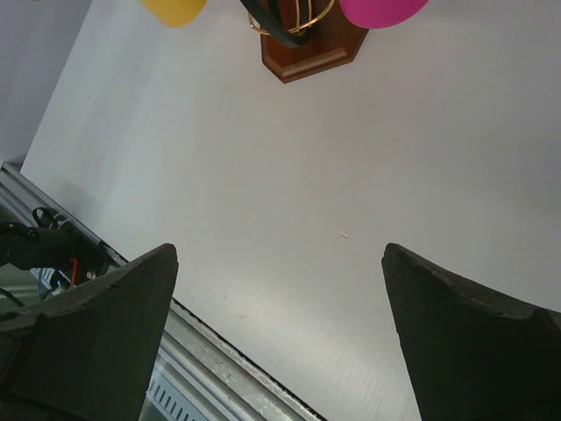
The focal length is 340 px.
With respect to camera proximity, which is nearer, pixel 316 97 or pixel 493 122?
pixel 493 122

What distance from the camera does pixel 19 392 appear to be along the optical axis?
0.062m

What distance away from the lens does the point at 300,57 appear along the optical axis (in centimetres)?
41.3

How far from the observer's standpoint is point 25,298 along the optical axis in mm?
656

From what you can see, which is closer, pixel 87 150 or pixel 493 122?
pixel 493 122

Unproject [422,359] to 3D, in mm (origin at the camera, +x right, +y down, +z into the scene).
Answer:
(45, 47, 108)

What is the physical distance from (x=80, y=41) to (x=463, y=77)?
0.680 meters

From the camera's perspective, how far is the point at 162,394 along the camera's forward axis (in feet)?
1.436

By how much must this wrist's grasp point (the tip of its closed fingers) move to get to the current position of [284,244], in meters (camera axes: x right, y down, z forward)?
(0.003, 0.022, 0.248)

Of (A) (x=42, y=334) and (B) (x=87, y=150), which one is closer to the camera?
(A) (x=42, y=334)

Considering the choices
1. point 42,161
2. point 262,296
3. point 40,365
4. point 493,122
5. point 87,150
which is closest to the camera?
point 40,365

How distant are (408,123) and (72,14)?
71.9 cm

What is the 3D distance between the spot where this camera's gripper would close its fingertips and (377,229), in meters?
0.228

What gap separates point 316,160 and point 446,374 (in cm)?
32.2

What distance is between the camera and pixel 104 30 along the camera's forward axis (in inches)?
24.53

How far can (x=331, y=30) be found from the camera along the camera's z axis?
40.0 centimetres

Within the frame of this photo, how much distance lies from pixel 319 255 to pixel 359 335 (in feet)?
0.299

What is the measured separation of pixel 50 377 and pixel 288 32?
1.045 ft

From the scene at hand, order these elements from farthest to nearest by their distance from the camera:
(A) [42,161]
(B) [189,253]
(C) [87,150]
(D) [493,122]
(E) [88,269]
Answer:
(A) [42,161] > (C) [87,150] > (E) [88,269] > (B) [189,253] > (D) [493,122]

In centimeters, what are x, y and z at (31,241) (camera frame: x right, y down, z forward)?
(-35.2, 4.4, 47.4)

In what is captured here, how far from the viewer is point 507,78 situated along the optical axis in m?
0.324

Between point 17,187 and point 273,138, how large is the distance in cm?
56.4

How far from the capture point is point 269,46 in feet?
1.423

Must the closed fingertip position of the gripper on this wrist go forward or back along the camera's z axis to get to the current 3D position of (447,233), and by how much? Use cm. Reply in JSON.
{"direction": "forward", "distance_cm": 17.6}

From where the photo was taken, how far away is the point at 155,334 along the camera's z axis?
0.402ft

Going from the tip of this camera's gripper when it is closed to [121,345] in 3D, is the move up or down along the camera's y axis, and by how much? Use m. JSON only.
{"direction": "down", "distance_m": 0.021}

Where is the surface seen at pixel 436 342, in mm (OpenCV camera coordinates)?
(45, 39, 99)
